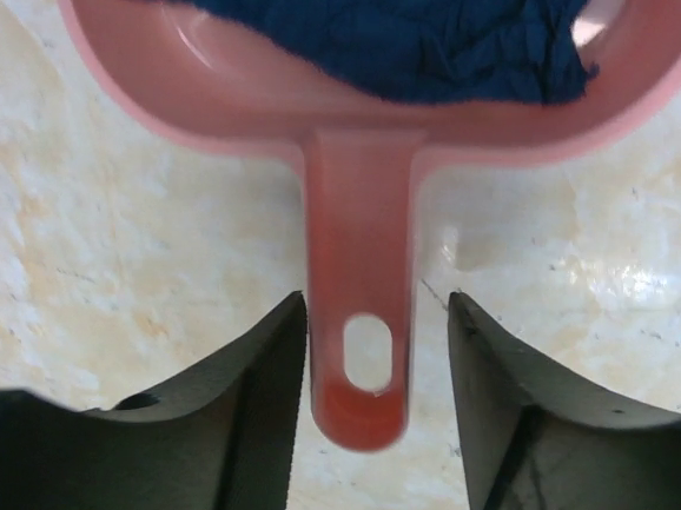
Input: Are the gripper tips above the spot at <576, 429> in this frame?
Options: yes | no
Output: yes
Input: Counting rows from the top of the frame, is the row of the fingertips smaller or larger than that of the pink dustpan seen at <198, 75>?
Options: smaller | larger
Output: larger
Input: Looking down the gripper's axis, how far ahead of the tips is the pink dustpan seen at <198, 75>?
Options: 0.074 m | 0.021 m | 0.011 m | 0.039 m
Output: 0.039 m
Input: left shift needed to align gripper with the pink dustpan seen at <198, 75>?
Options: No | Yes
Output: Yes
